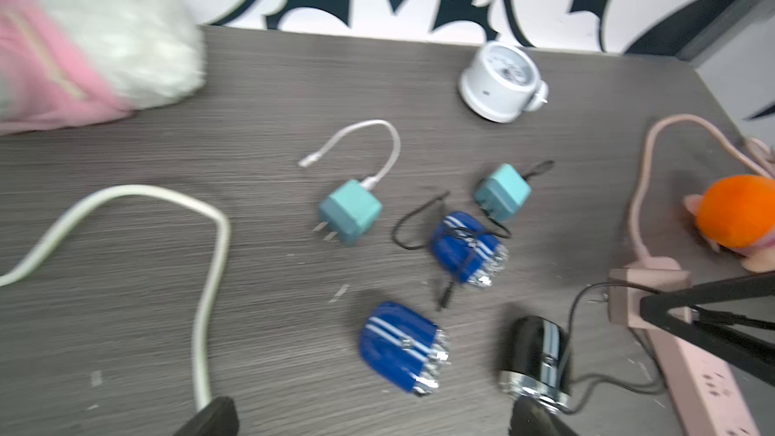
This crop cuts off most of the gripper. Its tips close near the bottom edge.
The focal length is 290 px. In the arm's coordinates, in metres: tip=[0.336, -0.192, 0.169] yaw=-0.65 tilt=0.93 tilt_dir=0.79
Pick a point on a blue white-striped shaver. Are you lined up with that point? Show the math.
Blue white-striped shaver: at (402, 347)
Spot straight below the gripper: (335, 404)
Offset right in the image ~ 0.047 m
Offset up in the image ~ 0.039 m
Image right, in the arm's axes = (cos(yaw), sin(yaw)) = (cos(-0.65), sin(-0.65)) = (0.796, -0.605)
Image up, in the arm's axes = (-sin(yaw), cos(yaw)) = (0.605, 0.796)
Move = offset right * image right + offset up * image up = 0.047 * (0.796, -0.605) + 0.039 * (0.605, 0.796) = (0.061, 0.003) m
New position = tip + move = (0.336, -0.192) + (0.061, 0.003) = (0.397, -0.189) m
Length of the move = sqrt(0.061**2 + 0.003**2) = 0.061 m
Lined up (within 0.02 m)? 0.061 >= 0.02, so no
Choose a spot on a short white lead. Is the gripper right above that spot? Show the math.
Short white lead: at (394, 153)
Spot straight below the gripper: (335, 404)
Offset right in the image ~ 0.058 m
Offset up in the image ~ 0.246 m
Image right, in the arm's axes = (cos(yaw), sin(yaw)) = (cos(-0.65), sin(-0.65)) = (0.796, -0.605)
Image up, in the arm's axes = (-sin(yaw), cos(yaw)) = (0.605, 0.796)
Move = offset right * image right + offset up * image up = 0.058 * (0.796, -0.605) + 0.246 * (0.605, 0.796) = (0.195, 0.161) m
New position = tip + move = (0.336, -0.192) + (0.195, 0.161) = (0.531, -0.031) m
Length of the move = sqrt(0.195**2 + 0.161**2) = 0.253 m
Lined up (within 0.02 m)? 0.253 >= 0.02, so no
